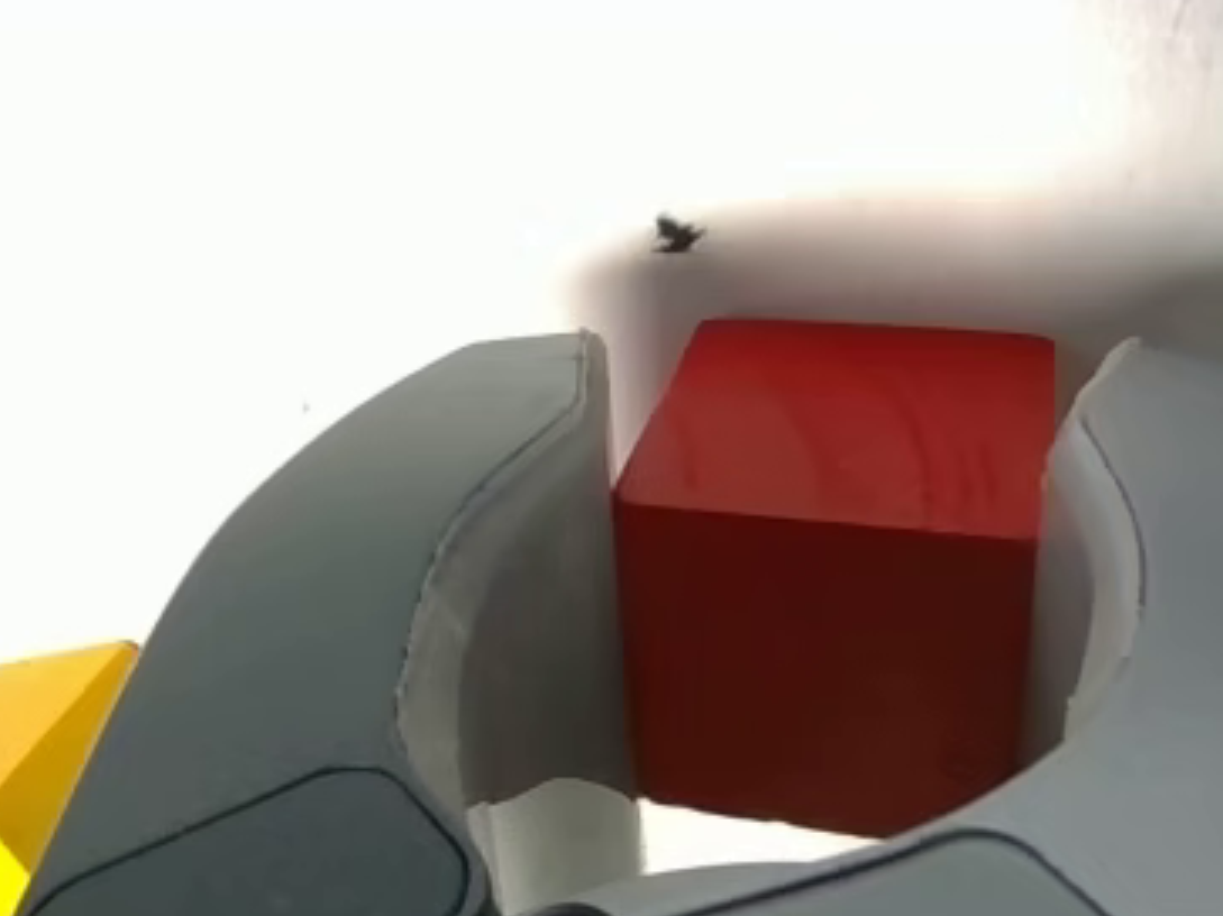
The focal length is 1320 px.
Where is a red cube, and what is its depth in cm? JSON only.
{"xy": [830, 493], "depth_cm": 11.6}
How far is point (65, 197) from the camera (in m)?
0.17
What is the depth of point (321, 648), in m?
0.08
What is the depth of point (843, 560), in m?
0.11
